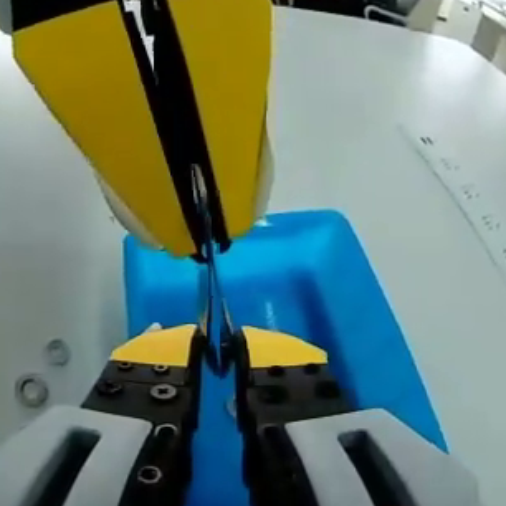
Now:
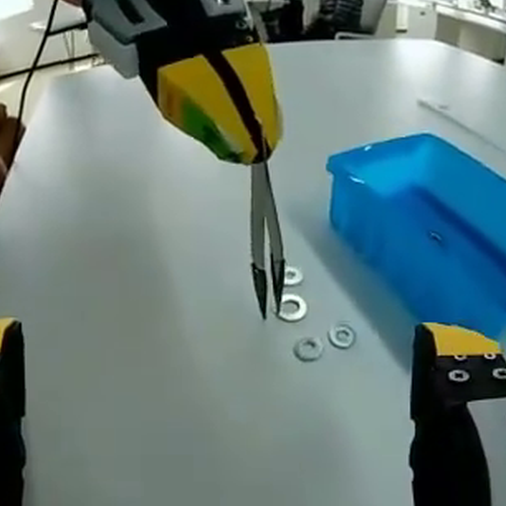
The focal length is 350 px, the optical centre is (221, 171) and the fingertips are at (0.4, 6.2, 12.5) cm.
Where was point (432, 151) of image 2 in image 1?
[335, 234]
